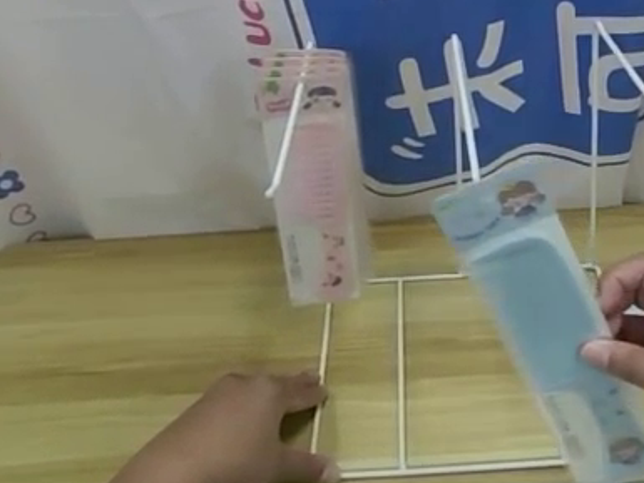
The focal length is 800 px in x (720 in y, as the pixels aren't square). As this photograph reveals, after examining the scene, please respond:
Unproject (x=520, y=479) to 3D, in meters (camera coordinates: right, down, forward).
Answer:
(0.144, 0.188, 0.610)

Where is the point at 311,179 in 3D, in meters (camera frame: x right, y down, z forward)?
(-0.008, -0.053, 0.628)

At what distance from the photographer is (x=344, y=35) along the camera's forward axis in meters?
0.631

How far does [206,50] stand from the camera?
2.233 feet

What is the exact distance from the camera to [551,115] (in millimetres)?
737

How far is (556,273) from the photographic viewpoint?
0.439 m

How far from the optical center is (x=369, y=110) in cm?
70.3

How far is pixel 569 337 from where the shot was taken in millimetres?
463

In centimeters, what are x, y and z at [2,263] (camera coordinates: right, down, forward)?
(-31.6, 1.8, 88.0)

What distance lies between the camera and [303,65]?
0.568m

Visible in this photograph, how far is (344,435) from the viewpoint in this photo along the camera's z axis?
66.6cm

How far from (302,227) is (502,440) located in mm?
235

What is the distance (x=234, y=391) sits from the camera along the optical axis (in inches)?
24.05
